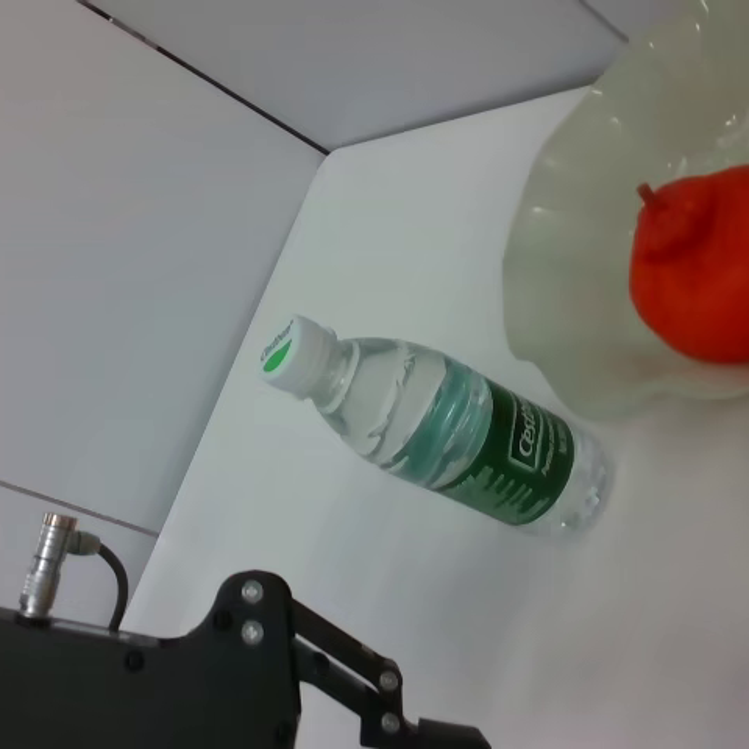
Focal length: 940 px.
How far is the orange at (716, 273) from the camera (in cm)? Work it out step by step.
Physical size ≈ 7.8 cm
Edges: (716, 172), (716, 362)
Apparent size = 362 − 172 = 190 px
Depth = focal length × physical size ÷ apparent size = 940 × 7.8 ÷ 190 = 38.6 cm
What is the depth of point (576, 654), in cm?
43.3
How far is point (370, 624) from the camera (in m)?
0.567
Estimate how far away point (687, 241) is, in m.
0.390
